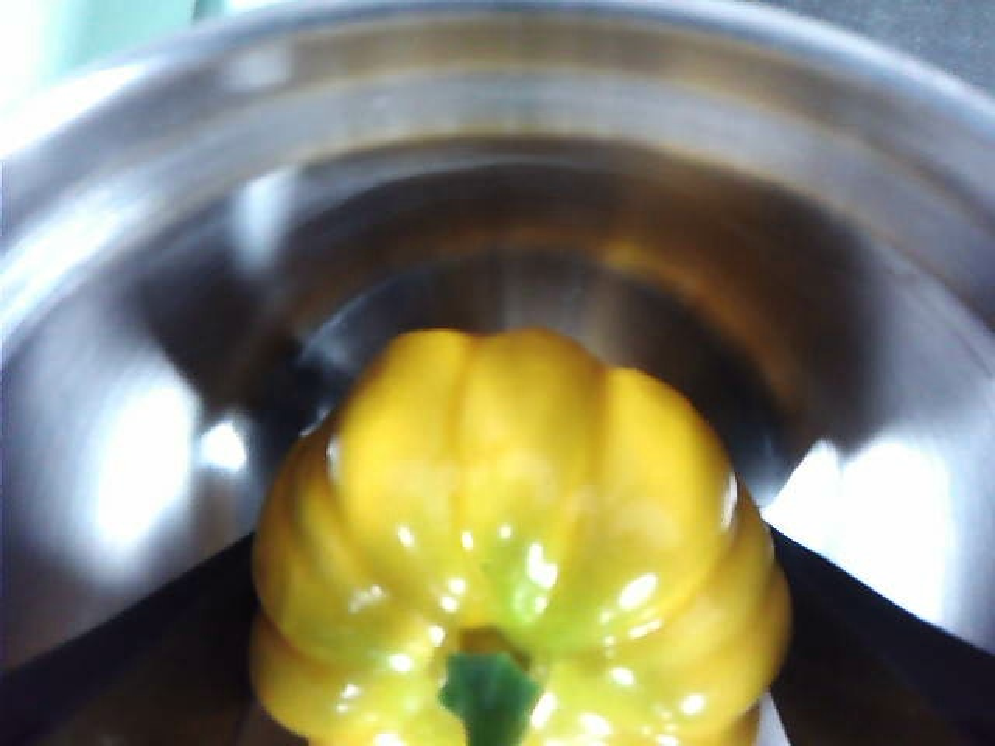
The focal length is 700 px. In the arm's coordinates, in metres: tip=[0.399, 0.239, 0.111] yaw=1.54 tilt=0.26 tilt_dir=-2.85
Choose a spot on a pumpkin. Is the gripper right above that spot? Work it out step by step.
Pumpkin: pixel (523, 546)
Spot straight below the gripper: (515, 539)
Gap right in the picture ≈ 0.004 m
Gap up in the picture ≈ 0.018 m
Picture right, in the arm's axes = (cos(yaw), sin(yaw)) = (cos(1.54), sin(1.54)) = (0.031, 1.000)
Picture up, in the arm's axes = (-sin(yaw), cos(yaw)) = (-1.000, 0.031)
Move = gap right × picture right + gap up × picture up = 0.004 × (0.031, 1.000) + 0.018 × (-1.000, 0.031) = (-0.018, 0.005) m
Target = tip + move = (0.399, 0.239) + (-0.018, 0.005) = (0.381, 0.244) m
Length of the move = √((-0.018)² + 0.005²) = 0.019 m
Lined up (within 0.02 m)? 0.019 < 0.02, so yes
